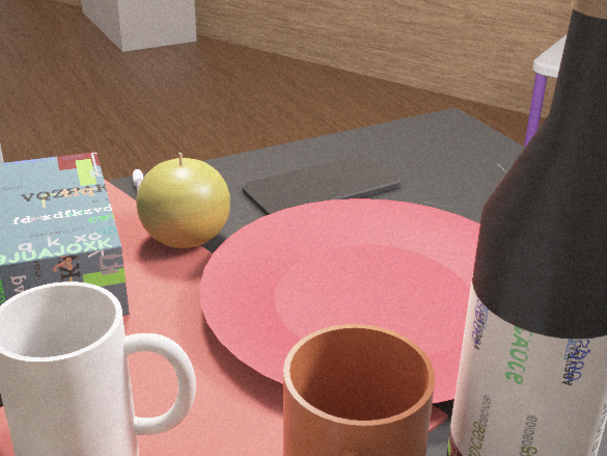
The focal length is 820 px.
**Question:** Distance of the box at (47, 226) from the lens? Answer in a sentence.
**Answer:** The camera sees the box at (47, 226) at a depth of 59.7 cm.

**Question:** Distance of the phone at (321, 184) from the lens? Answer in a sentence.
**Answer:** The camera sees the phone at (321, 184) at a depth of 77.9 cm.

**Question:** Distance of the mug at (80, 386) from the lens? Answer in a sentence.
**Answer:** The camera sees the mug at (80, 386) at a depth of 41.8 cm.

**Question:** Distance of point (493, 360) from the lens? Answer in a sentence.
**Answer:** The camera sees point (493, 360) at a depth of 38.1 cm.

